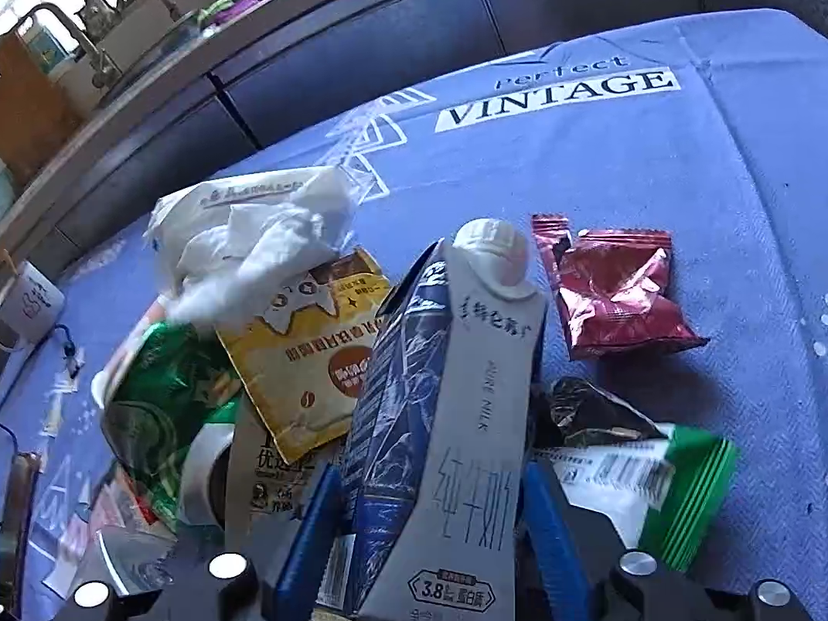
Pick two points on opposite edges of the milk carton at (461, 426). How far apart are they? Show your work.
Actual span ≈ 4.7 cm
Endpoints: (352, 416), (525, 433)
Span in the image = √((525 - 352)² + (433 - 416)²) = 174 px
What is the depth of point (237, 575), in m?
0.071
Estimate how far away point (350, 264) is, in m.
0.191
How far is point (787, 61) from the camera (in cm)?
20.3
